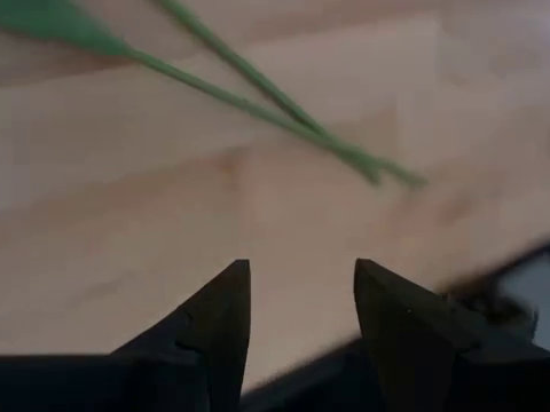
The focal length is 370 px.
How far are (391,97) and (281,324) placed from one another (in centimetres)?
14.9

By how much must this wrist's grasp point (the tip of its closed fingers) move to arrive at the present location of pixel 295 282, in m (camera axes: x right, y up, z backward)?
(0.003, -0.025, -0.111)

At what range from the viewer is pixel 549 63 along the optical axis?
10.30 inches

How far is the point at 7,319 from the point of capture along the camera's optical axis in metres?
0.159

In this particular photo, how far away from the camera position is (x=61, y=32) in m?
0.139

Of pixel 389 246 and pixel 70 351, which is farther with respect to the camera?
pixel 389 246

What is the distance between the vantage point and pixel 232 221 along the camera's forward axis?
19.2cm

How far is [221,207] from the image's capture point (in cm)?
18.7

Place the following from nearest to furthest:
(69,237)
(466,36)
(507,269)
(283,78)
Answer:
(69,237), (283,78), (466,36), (507,269)

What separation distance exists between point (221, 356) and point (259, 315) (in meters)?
0.156

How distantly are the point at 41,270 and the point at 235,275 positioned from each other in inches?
4.64

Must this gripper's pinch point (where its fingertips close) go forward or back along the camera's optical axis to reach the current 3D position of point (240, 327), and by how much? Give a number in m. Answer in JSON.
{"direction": "back", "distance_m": 0.028}

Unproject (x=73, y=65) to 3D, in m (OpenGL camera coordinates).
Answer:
(-0.079, 0.055, -0.144)

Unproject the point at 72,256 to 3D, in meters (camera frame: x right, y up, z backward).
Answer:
(-0.090, -0.023, -0.164)

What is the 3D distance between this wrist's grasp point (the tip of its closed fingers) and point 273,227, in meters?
0.095

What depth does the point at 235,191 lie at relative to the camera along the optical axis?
0.617 feet

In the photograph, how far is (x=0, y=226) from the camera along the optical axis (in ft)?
0.487

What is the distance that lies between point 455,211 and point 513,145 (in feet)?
0.219

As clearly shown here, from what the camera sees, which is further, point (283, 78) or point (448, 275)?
point (448, 275)

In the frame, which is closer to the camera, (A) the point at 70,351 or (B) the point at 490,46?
(A) the point at 70,351

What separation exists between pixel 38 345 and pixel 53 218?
62mm

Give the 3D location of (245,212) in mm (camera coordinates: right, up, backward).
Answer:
(-15, -3, -194)

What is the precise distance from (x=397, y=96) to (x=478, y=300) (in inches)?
7.27

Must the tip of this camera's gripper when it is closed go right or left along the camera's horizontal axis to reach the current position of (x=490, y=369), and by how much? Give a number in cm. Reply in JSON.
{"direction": "right", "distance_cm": 2.0}

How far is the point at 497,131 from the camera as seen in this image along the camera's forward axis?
259mm

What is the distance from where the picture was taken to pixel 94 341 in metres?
0.179

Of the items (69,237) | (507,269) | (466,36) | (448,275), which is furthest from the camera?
(507,269)
